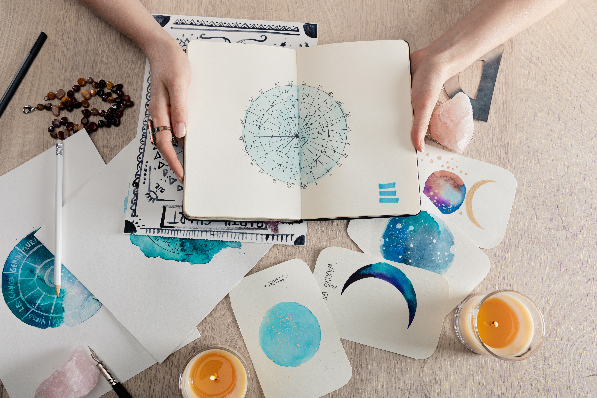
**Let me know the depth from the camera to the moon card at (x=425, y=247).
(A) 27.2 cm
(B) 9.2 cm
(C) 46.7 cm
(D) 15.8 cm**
(C)

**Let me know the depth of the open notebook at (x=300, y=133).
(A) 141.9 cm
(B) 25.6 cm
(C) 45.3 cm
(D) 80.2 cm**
(C)

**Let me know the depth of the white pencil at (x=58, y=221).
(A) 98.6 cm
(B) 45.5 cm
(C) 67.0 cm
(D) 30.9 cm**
(B)

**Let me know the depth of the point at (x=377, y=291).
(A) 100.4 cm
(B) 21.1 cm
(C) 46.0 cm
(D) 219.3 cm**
(C)

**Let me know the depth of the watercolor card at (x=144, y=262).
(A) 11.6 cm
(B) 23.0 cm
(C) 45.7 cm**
(C)

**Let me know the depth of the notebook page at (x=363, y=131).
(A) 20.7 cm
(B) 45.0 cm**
(B)

